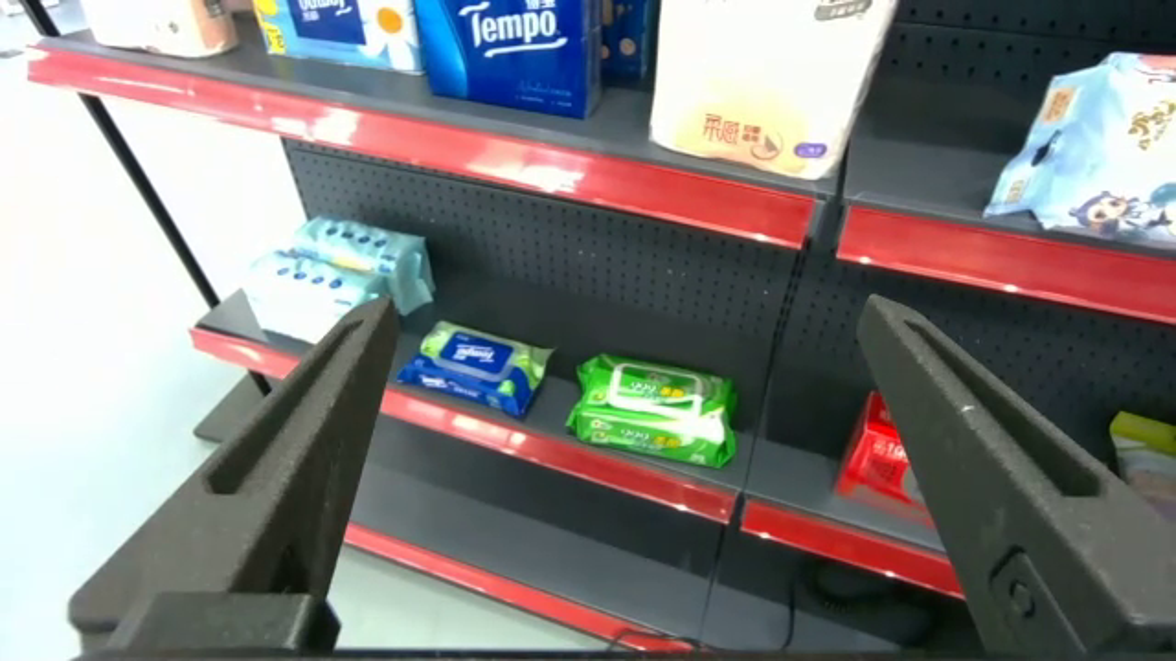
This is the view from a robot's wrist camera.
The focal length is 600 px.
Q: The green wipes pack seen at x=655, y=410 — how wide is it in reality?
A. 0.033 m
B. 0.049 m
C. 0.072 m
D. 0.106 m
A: D. 0.106 m
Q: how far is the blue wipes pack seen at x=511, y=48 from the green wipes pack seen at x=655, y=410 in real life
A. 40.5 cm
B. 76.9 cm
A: A. 40.5 cm
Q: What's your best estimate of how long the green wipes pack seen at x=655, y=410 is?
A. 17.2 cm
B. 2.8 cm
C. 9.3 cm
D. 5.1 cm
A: A. 17.2 cm
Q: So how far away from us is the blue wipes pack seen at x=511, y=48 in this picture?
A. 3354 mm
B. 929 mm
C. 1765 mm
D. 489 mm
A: D. 489 mm
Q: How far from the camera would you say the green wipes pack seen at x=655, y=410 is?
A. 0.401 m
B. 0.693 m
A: B. 0.693 m
